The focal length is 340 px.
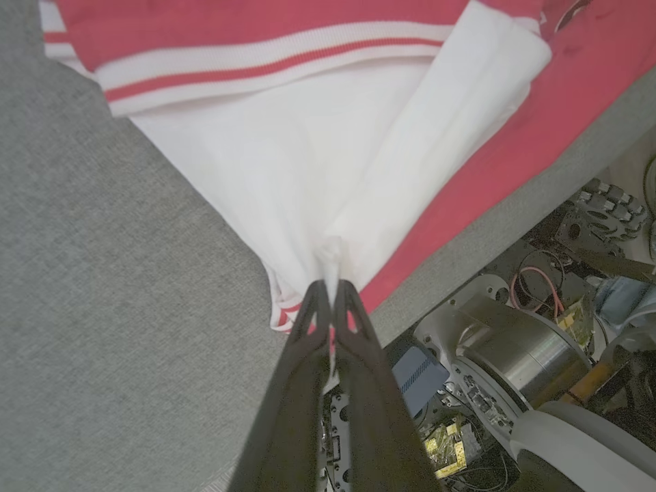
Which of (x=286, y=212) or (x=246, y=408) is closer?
(x=286, y=212)

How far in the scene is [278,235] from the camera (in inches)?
4.93

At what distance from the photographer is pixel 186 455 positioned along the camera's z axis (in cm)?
18.0

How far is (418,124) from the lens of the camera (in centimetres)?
12.4

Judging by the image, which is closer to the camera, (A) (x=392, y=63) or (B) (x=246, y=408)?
(A) (x=392, y=63)

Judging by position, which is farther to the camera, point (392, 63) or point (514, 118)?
point (514, 118)

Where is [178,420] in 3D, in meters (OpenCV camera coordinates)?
(-0.079, 0.092, 0.171)

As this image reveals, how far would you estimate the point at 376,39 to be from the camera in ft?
0.428

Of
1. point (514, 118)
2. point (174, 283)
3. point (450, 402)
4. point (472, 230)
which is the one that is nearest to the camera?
point (174, 283)

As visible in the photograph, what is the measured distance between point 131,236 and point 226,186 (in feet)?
0.162

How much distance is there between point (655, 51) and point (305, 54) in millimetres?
216

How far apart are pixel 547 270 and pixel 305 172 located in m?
0.497

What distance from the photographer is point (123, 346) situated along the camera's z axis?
5.87 inches

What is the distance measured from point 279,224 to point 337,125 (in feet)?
0.147

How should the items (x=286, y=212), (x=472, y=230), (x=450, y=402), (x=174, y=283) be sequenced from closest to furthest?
(x=286, y=212) < (x=174, y=283) < (x=472, y=230) < (x=450, y=402)

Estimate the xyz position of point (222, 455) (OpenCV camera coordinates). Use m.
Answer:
(-0.062, 0.123, 0.188)

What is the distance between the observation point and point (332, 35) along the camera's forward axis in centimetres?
12.8

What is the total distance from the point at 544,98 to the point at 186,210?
18.6 cm

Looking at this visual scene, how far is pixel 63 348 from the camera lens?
14.1cm

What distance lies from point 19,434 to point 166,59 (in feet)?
0.578

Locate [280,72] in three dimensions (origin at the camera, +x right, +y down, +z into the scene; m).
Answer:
(-0.018, -0.065, 0.126)

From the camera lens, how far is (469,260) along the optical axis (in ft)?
0.699

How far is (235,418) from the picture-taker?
18.4 centimetres
